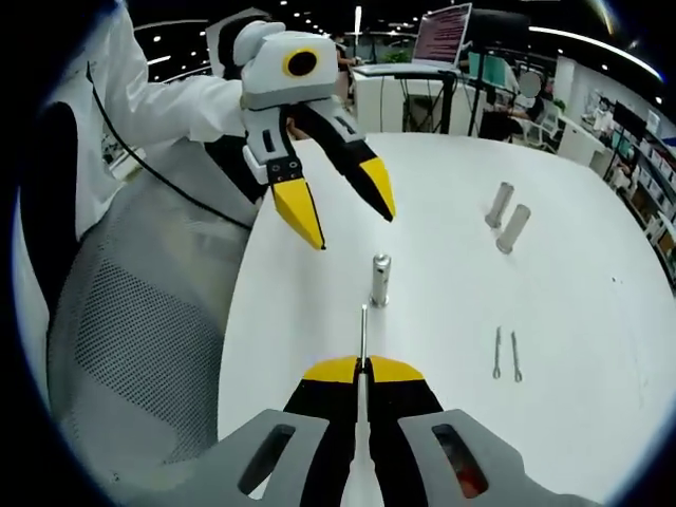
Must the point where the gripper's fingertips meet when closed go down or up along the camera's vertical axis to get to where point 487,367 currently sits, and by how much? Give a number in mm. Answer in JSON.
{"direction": "down", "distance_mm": 36}

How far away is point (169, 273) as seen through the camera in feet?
0.625

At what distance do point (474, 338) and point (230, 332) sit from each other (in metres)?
0.238

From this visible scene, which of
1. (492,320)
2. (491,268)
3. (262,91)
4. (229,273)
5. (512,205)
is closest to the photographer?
(262,91)

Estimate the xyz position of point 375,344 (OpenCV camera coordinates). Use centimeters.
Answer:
(2.0, 7.5, 18.4)

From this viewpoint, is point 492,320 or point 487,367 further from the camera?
point 492,320

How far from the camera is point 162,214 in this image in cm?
18.8

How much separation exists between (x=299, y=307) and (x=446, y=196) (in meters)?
0.258

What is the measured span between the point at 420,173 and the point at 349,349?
304 millimetres

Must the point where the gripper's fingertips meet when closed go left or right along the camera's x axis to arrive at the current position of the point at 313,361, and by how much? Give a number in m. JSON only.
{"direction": "left", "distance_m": 0.037}

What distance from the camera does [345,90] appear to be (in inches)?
109.77

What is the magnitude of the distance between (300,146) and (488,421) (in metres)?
0.569

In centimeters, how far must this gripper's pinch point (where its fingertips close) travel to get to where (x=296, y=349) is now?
8.3

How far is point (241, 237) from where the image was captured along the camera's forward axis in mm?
288

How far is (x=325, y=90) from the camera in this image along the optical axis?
0.150 meters

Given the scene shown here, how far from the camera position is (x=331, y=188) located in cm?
33.4

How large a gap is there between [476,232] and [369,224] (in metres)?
0.143

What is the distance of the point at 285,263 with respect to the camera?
24.7 cm

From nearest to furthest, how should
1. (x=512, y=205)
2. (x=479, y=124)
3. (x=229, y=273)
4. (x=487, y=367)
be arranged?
(x=487, y=367) → (x=229, y=273) → (x=512, y=205) → (x=479, y=124)

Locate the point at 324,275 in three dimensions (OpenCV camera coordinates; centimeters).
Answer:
(-2.8, 1.7, 23.4)

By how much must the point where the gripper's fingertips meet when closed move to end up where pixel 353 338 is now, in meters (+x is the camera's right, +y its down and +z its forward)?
(-0.003, 0.009, 0.064)

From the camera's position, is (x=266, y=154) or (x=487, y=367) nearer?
(x=266, y=154)

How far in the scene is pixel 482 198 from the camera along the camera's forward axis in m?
0.307

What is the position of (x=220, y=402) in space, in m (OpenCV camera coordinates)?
(-0.122, 0.134, 0.149)

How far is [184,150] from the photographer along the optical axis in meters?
0.204

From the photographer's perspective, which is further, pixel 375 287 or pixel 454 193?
pixel 454 193

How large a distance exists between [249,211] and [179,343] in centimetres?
20.9
